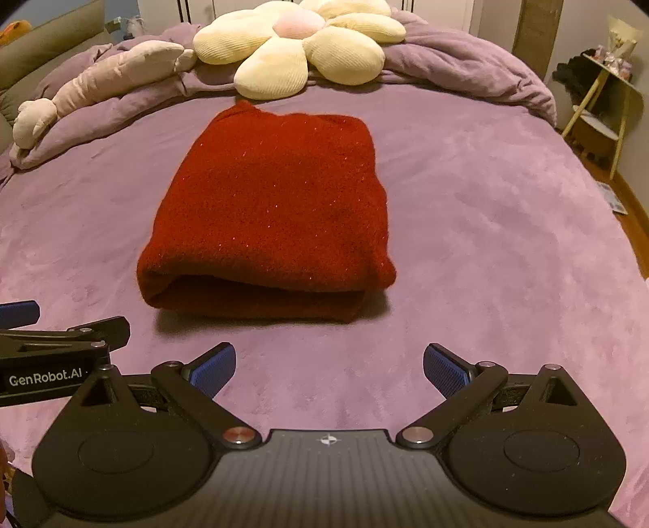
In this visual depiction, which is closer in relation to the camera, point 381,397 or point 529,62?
point 381,397

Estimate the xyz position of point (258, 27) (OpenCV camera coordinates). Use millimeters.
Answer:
(-173, -614, 548)

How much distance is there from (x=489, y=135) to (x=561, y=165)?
0.157 metres

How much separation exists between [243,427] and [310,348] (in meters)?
0.191

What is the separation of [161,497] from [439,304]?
0.269 metres

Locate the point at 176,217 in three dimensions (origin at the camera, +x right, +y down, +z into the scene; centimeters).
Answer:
(-12.8, -4.9, 22.9)

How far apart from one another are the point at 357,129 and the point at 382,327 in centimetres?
23.5

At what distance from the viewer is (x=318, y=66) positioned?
0.560 metres

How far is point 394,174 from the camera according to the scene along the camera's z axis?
390 mm

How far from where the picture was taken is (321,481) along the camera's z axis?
4.5 cm

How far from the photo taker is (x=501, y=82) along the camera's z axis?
1.692 ft

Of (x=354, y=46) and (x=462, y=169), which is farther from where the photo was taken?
(x=354, y=46)

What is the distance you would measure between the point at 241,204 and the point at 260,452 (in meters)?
0.221

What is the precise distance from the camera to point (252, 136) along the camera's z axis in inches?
11.74

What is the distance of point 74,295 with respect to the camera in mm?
286

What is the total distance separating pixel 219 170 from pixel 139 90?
0.615 metres

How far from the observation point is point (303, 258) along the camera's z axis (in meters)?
0.235

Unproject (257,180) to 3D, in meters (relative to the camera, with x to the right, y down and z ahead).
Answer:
(-0.063, -0.085, 0.254)

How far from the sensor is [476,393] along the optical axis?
0.233ft

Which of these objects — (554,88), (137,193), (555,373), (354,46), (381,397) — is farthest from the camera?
(554,88)

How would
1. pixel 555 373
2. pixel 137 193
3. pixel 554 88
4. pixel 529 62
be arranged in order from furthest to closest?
pixel 529 62 > pixel 554 88 > pixel 137 193 > pixel 555 373

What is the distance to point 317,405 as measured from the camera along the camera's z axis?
0.219m

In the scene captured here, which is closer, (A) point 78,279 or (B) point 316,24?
(A) point 78,279
